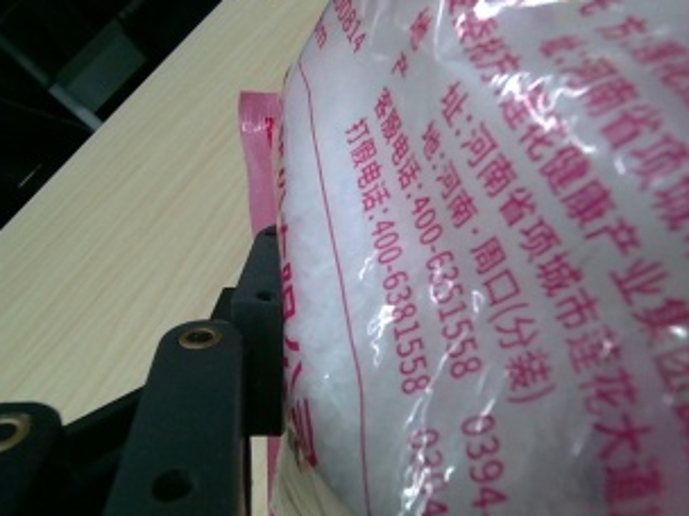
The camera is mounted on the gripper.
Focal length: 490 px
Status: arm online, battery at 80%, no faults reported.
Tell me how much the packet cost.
Can't tell its price from the photo
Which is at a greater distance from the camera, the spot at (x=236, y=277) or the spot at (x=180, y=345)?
spot at (x=236, y=277)
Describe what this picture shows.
A clear plastic packet with white contents and pinkish-red Chinese print lies on a pale wood-look surface, with black gripper parts beside it.
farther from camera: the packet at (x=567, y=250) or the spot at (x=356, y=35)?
spot at (x=356, y=35)
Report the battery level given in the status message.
80%
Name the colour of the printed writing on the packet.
Pinkish red
